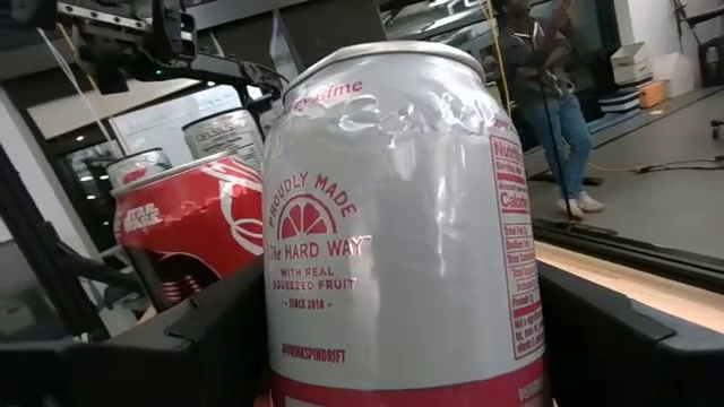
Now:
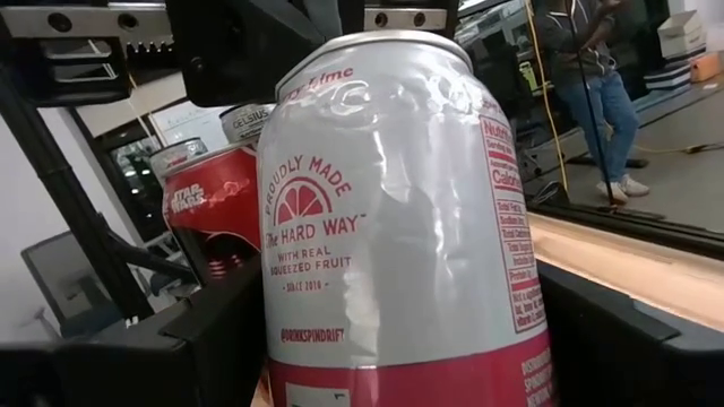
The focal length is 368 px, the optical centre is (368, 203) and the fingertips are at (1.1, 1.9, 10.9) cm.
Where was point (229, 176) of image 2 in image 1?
[187, 196]
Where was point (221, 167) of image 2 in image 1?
[179, 186]
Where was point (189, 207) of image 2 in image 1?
[142, 226]
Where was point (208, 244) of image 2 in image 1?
[162, 264]
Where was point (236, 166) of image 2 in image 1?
[196, 186]
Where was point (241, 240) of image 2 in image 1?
[198, 261]
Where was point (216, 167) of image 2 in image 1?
[174, 186]
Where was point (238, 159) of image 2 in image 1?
[198, 179]
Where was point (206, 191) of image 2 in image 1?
[162, 211]
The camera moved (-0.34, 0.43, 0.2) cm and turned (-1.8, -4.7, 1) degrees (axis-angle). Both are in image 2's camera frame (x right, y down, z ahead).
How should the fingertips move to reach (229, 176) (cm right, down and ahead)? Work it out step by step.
Match in image 1: (187, 196)
Lens distortion: small
With the camera's turn undone = (187, 196) rotated by (1.8, 4.7, -1) degrees = (223, 188)
Parallax in y = 188 - 176 = 12 px
Pixels from centre = 188 - 203 = -15 px
Depth = (focal length * move down - pixels from centre * move ahead) / parallax = (368 * 0.43 - (-15) * 0.2) / 12 = (158.24 - (-3)) / 12 = 161.24 / 12 = 13.4 cm
Right of the camera = (x - centre x) * depth / focal length = (229 - 368) * 13.4 / 368 = -5.1 cm
Down from the camera = (y - centre y) * depth / focal length = (176 - 203) * 13.4 / 368 = -1.0 cm
From the fingertips = (right, down, depth) - fingertips = (-5.1, -1.0, 13.4) - (1.1, 1.9, 10.9) = (-6.2, -2.9, 2.5) cm
Between the fingers? no
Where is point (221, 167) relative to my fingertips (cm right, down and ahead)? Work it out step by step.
Match in image 1: (179, 186)
Lens distortion: small
With the camera's turn undone = (179, 186) rotated by (1.8, 4.7, -1) degrees = (215, 178)
Parallax in y = 178 - 167 = 11 px
Pixels from centre = 178 - 203 = -25 px
Depth = (focal length * move down - pixels from centre * move ahead) / parallax = (368 * 0.43 - (-25) * 0.2) / 11 = (158.24 - (-5)) / 11 = 163.24 / 11 = 14.8 cm
Right of the camera = (x - centre x) * depth / focal length = (221 - 368) * 14.8 / 368 = -5.9 cm
Down from the camera = (y - centre y) * depth / focal length = (167 - 203) * 14.8 / 368 = -1.4 cm
From the fingertips = (right, down, depth) - fingertips = (-5.9, -1.4, 14.8) - (1.1, 1.9, 10.9) = (-7.0, -3.3, 3.9) cm
Between the fingers? no
